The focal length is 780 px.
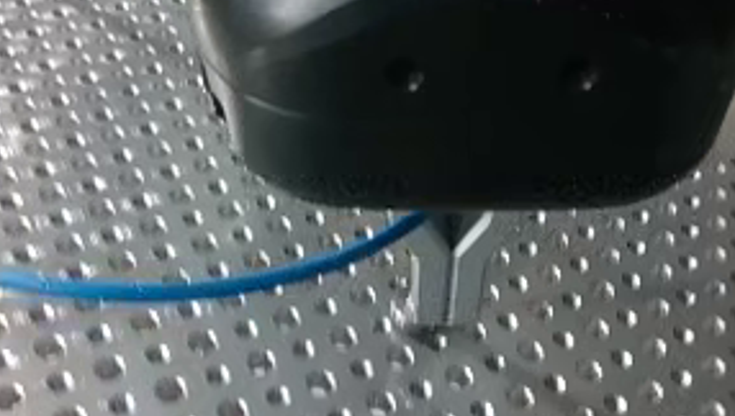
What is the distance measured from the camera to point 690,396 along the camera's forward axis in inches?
9.91

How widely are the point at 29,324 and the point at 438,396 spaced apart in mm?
129

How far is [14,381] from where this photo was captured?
228 mm

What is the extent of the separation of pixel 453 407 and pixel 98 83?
20.9cm

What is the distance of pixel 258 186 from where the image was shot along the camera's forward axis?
30.3cm

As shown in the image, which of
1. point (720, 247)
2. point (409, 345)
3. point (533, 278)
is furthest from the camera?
point (720, 247)

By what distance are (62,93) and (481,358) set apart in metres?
0.207

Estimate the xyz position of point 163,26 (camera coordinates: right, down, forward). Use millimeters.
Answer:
(-97, -86, 382)

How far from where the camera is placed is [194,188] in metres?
0.299

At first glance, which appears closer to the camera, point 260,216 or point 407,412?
point 407,412

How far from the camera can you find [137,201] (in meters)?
0.292

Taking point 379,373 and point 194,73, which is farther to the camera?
point 194,73

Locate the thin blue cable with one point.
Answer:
[91, 286]

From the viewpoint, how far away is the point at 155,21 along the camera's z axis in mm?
389

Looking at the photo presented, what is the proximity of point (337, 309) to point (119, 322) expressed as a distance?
7.0cm

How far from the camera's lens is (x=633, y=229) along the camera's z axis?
31.1 cm

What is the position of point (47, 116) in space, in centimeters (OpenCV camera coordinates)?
(-12.8, -3.6, 32.0)

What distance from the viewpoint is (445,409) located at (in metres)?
0.237
